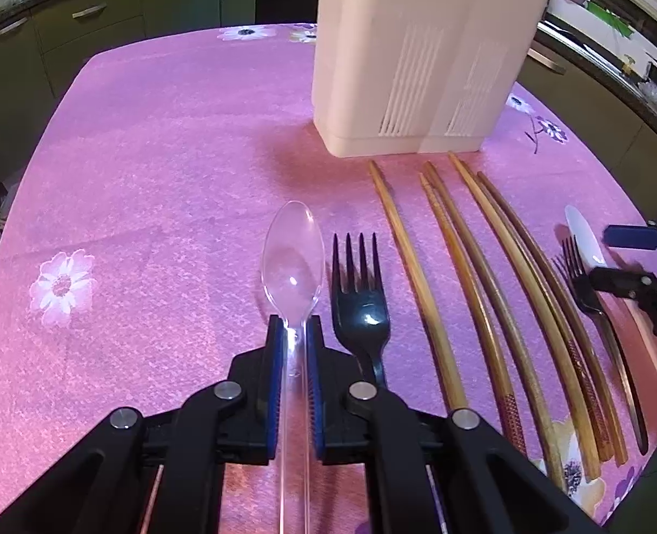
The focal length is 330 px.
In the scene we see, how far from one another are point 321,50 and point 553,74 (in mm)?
769

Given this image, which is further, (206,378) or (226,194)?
(226,194)

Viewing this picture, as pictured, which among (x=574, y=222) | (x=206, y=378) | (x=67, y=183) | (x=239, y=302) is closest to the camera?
(x=206, y=378)

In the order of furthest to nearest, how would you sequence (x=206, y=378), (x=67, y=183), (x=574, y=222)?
(x=574, y=222), (x=67, y=183), (x=206, y=378)

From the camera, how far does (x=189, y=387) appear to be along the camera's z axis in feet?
0.39

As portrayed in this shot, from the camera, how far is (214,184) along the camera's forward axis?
17.9 centimetres

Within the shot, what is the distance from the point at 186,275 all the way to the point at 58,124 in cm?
21.4

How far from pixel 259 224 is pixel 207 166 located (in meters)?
0.06

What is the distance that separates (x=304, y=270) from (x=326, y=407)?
3.17 inches

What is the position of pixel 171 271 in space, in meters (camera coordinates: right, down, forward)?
(-0.073, 0.003, 0.144)

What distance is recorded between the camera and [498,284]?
16.7 centimetres

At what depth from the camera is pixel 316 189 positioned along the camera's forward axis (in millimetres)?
187

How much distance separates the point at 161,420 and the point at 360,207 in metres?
0.15

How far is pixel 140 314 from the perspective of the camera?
0.13 metres

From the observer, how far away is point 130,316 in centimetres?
12.8

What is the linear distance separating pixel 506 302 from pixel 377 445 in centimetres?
12.9

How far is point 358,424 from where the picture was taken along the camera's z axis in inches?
3.01

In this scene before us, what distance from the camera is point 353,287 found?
6.03 inches

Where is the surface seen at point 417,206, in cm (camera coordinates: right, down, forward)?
(5.3, -3.5, 19.2)

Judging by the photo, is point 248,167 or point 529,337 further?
point 248,167

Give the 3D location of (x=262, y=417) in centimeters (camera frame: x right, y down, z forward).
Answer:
(-1.5, 3.7, 7.4)

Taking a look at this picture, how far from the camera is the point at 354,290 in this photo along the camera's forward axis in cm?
15.2

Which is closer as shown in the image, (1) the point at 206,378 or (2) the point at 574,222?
(1) the point at 206,378
